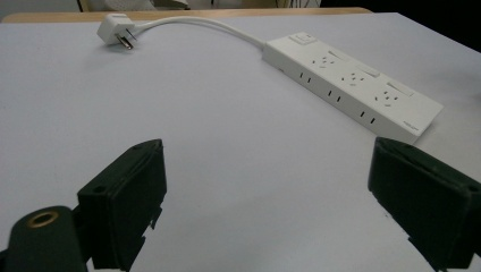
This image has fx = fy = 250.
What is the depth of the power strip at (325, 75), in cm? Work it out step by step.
Physical span ≈ 21.1 cm
Opposite edges: (265, 43), (425, 128)
Span in pixels = √((425 − 265)² + (128 − 43)²) = 181 px
Depth = focal length × physical span / span in pixels = 250 × 21.1 / 181 = 29.1 cm
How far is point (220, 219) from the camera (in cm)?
17.5
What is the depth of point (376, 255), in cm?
17.1
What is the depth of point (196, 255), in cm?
15.6
